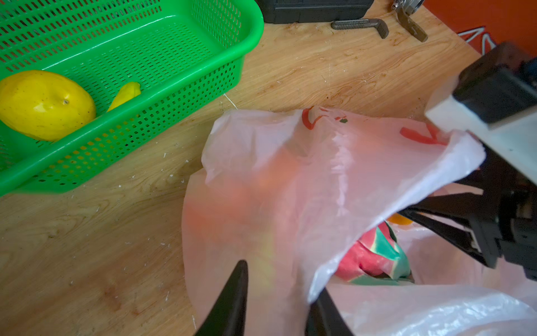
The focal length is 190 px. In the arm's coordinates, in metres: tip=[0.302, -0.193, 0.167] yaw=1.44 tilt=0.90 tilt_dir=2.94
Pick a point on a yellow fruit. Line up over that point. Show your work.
Yellow fruit: pixel (129, 91)
Going straight down, the gripper lands at: (260, 261)
Error right in the picture ≈ -0.186 m
Error up in the picture ≈ 0.201 m
Picture right, in the arm's axes = (cos(yaw), sin(yaw)) = (cos(1.44), sin(1.44)) = (0.130, 0.991)
Picture up, in the arm's axes = (-sin(yaw), cos(yaw)) = (-0.991, 0.130)
Move = error right · picture right + error up · picture up = -0.186 · (0.130, 0.991) + 0.201 · (-0.991, 0.130) = (-0.223, -0.158) m
New position = tip + move = (0.302, -0.193) + (-0.223, -0.158) = (0.079, -0.351) m
Length of the move = √((-0.223)² + (-0.158)²) = 0.273 m
Lined up already (within 0.02 m)? 0.273 ≥ 0.02, so no
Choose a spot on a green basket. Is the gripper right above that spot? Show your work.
Green basket: pixel (176, 46)
Going straight down, the gripper lands at: (260, 261)
Error right in the picture ≈ -0.156 m
Error up in the picture ≈ 0.323 m
Picture right, in the arm's axes = (cos(yaw), sin(yaw)) = (cos(1.44), sin(1.44)) = (0.130, 0.991)
Picture up, in the arm's axes = (-sin(yaw), cos(yaw)) = (-0.991, 0.130)
Move = error right · picture right + error up · picture up = -0.156 · (0.130, 0.991) + 0.323 · (-0.991, 0.130) = (-0.340, -0.113) m
New position = tip + move = (0.302, -0.193) + (-0.340, -0.113) = (-0.038, -0.306) m
Length of the move = √((-0.340)² + (-0.113)²) = 0.358 m
Lined up (within 0.02 m)? 0.358 ≥ 0.02, so no
